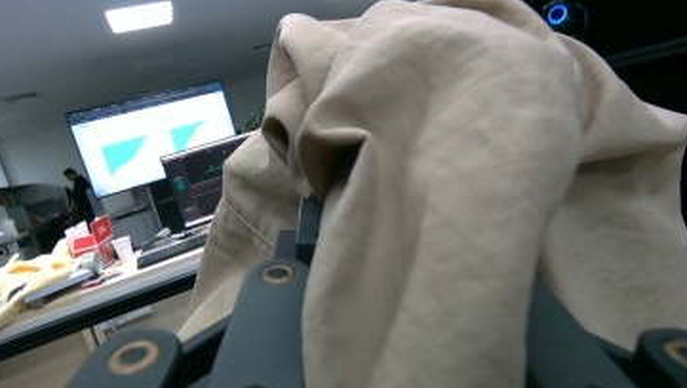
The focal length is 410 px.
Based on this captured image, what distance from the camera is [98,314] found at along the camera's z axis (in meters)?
1.226

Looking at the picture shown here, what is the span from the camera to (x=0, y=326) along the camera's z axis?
1.666 m

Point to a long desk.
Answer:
(77, 303)

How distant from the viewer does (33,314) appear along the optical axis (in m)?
1.686

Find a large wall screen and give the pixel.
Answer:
(153, 134)

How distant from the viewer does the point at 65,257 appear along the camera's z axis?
2.128m

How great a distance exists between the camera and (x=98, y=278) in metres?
1.991

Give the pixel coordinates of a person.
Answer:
(77, 193)

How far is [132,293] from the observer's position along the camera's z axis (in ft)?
4.135

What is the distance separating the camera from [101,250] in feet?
7.573

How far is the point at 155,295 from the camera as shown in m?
1.281

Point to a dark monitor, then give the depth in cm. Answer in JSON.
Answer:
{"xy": [200, 175], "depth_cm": 254.1}
